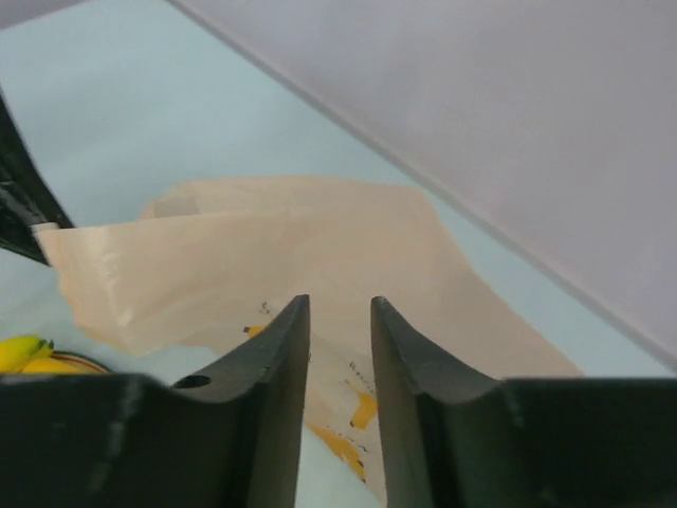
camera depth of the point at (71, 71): 624 mm
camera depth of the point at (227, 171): 584 mm
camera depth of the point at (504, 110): 513 mm
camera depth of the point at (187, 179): 565 mm
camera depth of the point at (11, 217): 172 mm
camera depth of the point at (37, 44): 639 mm
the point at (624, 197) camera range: 489 mm
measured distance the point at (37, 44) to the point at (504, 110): 705 mm
